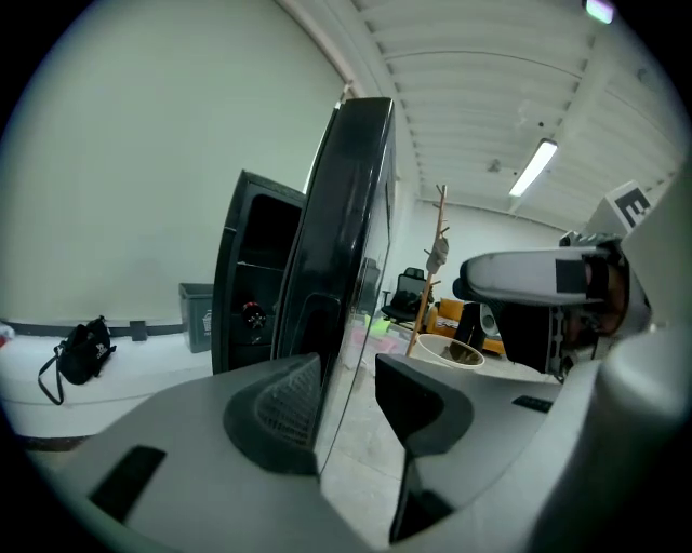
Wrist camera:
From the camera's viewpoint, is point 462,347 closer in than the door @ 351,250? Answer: No
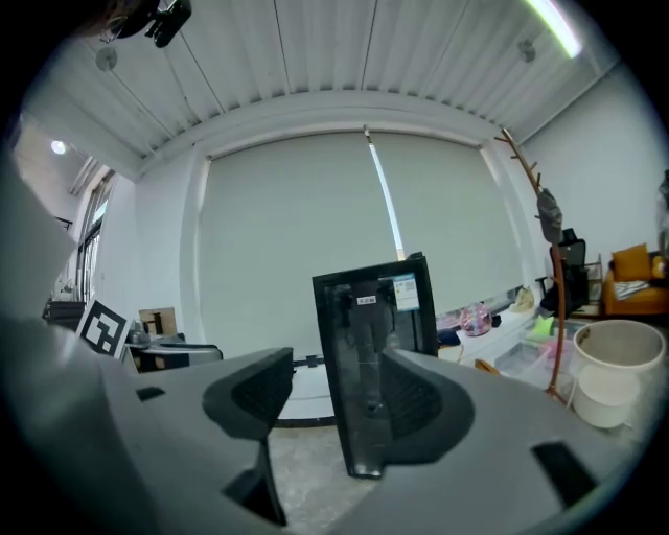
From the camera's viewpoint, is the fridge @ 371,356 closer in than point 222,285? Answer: Yes
